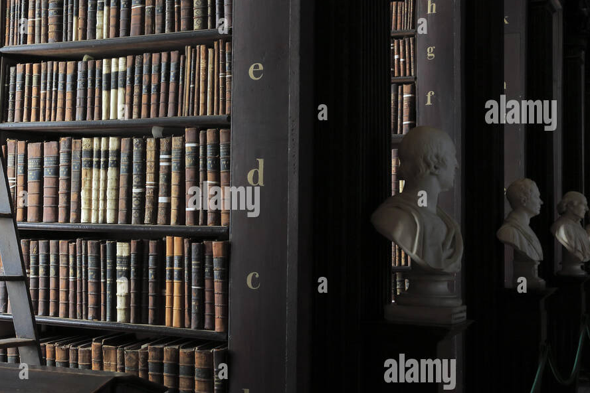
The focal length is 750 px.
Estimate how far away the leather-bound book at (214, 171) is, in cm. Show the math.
Edge pixels: (213, 129), (213, 225)
Actual size: about 38.8 cm
Size in pixels = 225 - 129 = 96 px
Depth = focal length * actual size / size in pixels = 750 * 38.8 / 96 = 303.1 cm
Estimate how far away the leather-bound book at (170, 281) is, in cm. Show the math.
Edge pixels: (170, 236), (168, 326)
Actual size: about 37.1 cm
Size in pixels = sqrt((170 - 168)^2 + (326 - 236)^2) = 90 px
Depth = focal length * actual size / size in pixels = 750 * 37.1 / 90 = 309.2 cm
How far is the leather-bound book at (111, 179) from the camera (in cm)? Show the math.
Edge pixels: (114, 136), (111, 223)
Actual size: about 38.3 cm
Size in pixels = sqrt((114 - 111)^2 + (223 - 136)^2) = 87 px
Depth = focal length * actual size / size in pixels = 750 * 38.3 / 87 = 330.2 cm
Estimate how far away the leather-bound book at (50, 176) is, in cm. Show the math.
Edge pixels: (50, 141), (49, 222)
Actual size: about 37.3 cm
Size in pixels = sqrt((50 - 49)^2 + (222 - 141)^2) = 81 px
Depth = focal length * actual size / size in pixels = 750 * 37.3 / 81 = 345.4 cm
